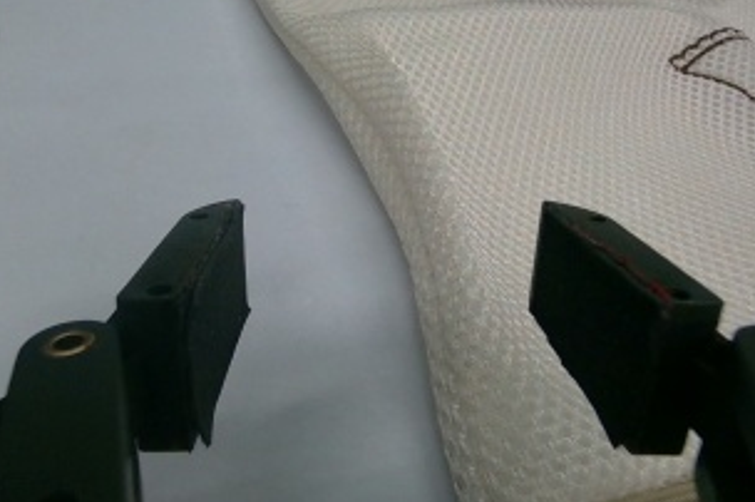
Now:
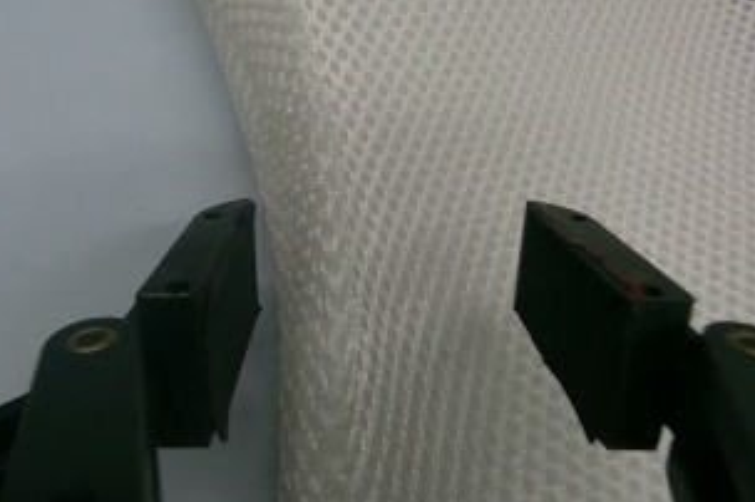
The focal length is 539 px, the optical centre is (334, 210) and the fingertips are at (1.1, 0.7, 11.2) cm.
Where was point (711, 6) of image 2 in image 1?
[659, 79]
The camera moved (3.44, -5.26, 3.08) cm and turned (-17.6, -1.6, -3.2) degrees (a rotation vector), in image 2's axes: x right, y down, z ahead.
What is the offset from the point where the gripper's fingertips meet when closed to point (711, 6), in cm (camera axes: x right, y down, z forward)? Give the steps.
In image 1: (659, 79)
Lens distortion: small
Corrected for the turn = (659, 79) rotated by (17.6, 1.6, 3.2) degrees = (738, -99)
Parallax in y = -99 - 6 = -105 px
Pixels from centre = -99 - 210 = -309 px
Depth = (focal length * move down - pixels from centre * move ahead) / parallax = (539 * (-5.26) - (-309) * 3.08) / (-105) = (-2835.14 - (-951.72)) / (-105) = -1883.42 / (-105) = 17.9 cm
Right of the camera = (x - centre x) * depth / focal length = (711 - 334) * 17.9 / 539 = 12.5 cm
Down from the camera = (y - centre y) * depth / focal length = (6 - 210) * 17.9 / 539 = -6.8 cm
From the fingertips = (right, down, depth) - fingertips = (12.5, -6.8, 17.9) - (1.1, 0.7, 11.2) = (11.4, -7.5, 6.7) cm
If I closed now, would that point be between the fingertips? no
